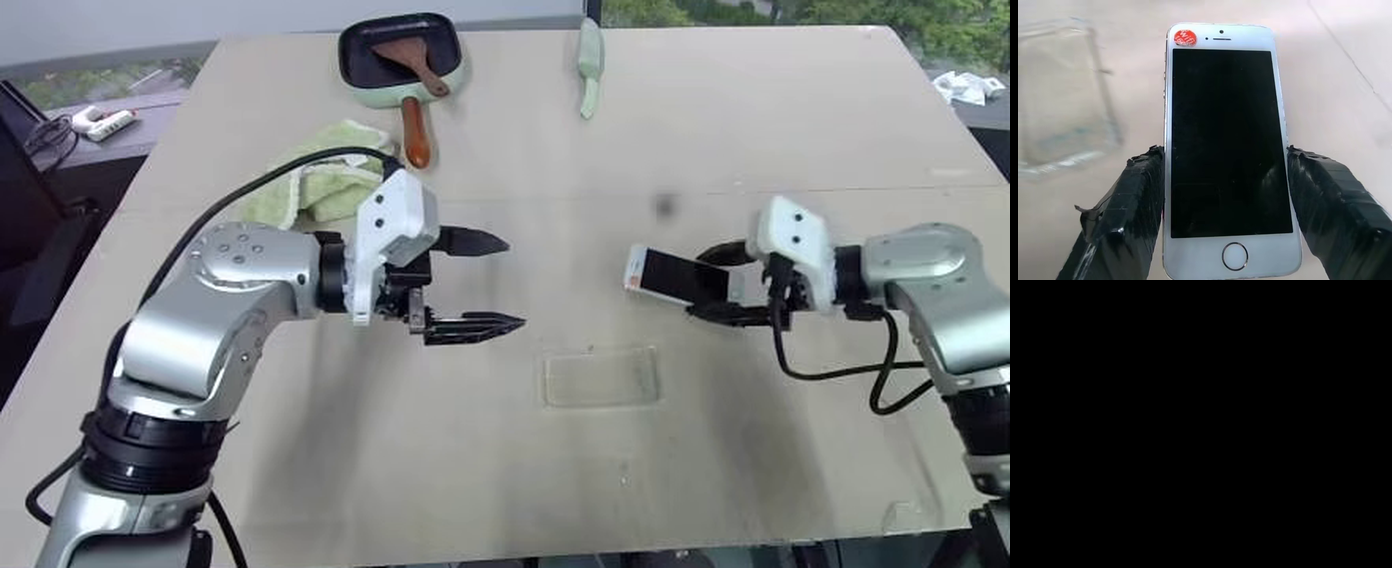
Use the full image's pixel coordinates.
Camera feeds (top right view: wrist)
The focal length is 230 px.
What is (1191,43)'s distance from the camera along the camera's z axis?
0.385ft

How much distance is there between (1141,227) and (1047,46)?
18.1 centimetres

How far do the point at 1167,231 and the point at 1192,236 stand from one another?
0.40 inches

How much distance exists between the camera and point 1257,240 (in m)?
0.09

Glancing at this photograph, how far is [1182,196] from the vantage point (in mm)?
95

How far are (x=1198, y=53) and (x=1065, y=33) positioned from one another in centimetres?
13.3

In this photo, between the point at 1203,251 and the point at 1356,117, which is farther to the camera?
the point at 1356,117

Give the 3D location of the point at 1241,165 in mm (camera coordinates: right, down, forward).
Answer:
(17, 11, 100)

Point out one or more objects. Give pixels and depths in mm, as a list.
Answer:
- red sticker (1185,36): 118 mm

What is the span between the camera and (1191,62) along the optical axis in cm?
11.4

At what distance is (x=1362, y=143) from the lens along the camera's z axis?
16.3 centimetres

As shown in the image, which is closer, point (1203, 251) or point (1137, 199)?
point (1137, 199)

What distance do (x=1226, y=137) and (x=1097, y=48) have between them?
0.455ft

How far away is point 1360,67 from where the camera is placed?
0.19 meters

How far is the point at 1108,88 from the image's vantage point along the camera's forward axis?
0.17 m

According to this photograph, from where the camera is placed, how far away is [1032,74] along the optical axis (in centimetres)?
16.7

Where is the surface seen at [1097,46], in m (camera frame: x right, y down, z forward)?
(-0.082, -0.074, 0.179)

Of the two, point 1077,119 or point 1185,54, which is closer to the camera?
point 1185,54
